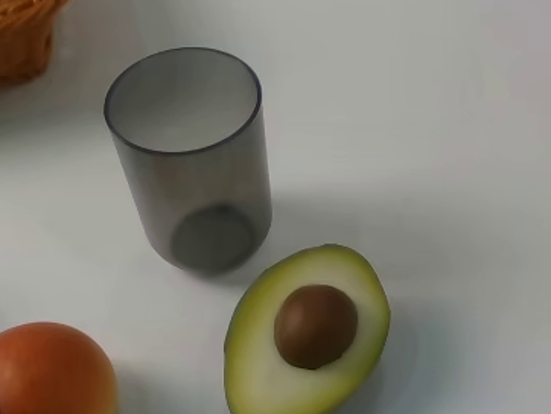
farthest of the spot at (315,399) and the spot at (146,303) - The spot at (146,303).
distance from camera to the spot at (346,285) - 41.1 cm.
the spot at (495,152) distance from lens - 51.2 cm.
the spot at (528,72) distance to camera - 55.4 cm.
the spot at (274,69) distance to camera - 56.6 cm.
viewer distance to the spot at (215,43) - 58.4 cm.
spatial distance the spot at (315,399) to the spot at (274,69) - 24.3 cm.
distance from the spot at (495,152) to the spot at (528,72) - 7.3 cm.
